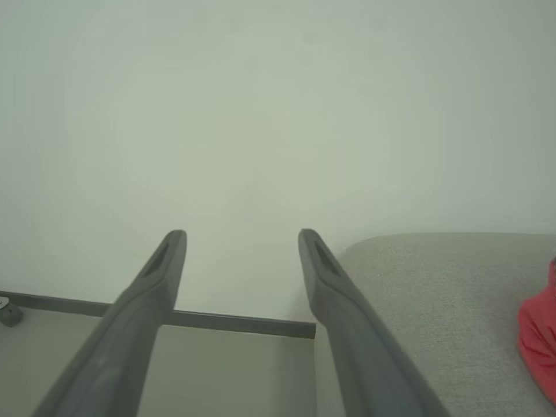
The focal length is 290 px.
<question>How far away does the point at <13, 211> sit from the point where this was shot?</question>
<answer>570 millimetres</answer>
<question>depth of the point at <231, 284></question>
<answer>598 millimetres</answer>
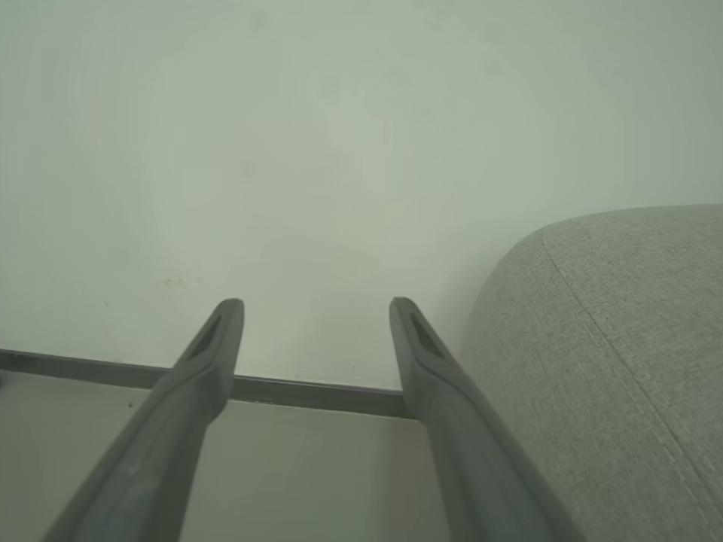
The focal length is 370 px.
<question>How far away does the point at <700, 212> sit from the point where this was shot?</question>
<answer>246 millimetres</answer>
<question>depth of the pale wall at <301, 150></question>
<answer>371 millimetres</answer>
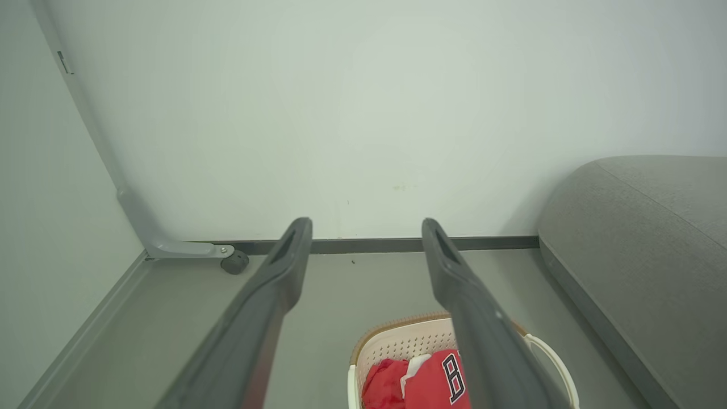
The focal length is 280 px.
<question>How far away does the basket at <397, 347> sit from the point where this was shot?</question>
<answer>475 millimetres</answer>
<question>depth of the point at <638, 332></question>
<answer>448 millimetres</answer>
